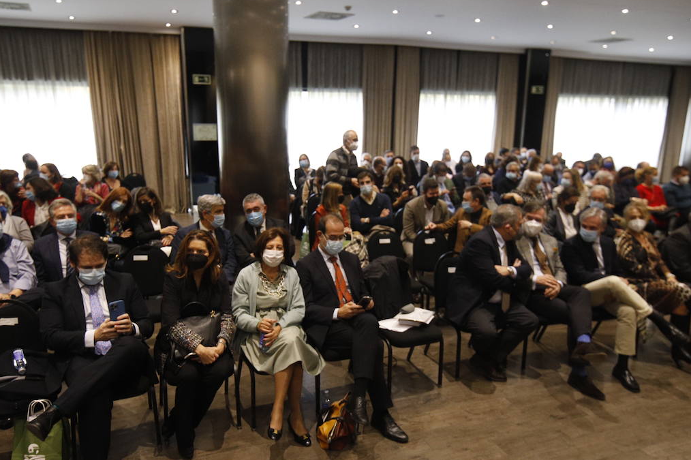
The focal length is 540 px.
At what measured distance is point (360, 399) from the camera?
346 centimetres

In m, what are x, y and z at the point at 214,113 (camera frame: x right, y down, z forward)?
(-2.75, -2.44, 11.48)

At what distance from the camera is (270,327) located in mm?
3410

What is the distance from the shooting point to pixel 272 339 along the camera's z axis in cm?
341

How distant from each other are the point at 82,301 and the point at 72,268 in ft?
0.85

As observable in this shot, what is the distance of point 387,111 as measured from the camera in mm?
13822

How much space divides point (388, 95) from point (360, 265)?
33.4 feet

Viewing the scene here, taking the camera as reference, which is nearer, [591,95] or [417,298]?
[417,298]

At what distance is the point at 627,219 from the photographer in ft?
16.4

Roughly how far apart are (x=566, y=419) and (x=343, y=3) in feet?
24.8

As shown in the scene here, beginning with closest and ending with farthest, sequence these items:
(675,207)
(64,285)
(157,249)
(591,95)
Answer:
(64,285) → (157,249) → (675,207) → (591,95)

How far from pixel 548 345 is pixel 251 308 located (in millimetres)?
3073

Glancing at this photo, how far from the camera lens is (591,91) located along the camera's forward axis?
16.0 m

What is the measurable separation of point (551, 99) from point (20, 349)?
1504 centimetres

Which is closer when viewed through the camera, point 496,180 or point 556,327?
point 556,327

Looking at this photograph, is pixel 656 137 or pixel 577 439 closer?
pixel 577 439

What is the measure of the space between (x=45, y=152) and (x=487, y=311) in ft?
35.6

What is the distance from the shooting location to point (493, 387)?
426 centimetres

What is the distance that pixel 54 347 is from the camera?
3.06 m

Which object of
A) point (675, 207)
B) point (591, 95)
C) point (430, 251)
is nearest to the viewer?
point (430, 251)

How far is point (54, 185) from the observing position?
757cm

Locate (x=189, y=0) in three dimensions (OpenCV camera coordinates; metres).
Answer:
(-2.54, -3.72, 8.96)

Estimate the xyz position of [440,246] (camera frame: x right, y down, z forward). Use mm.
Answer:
(973, 171, 5563)
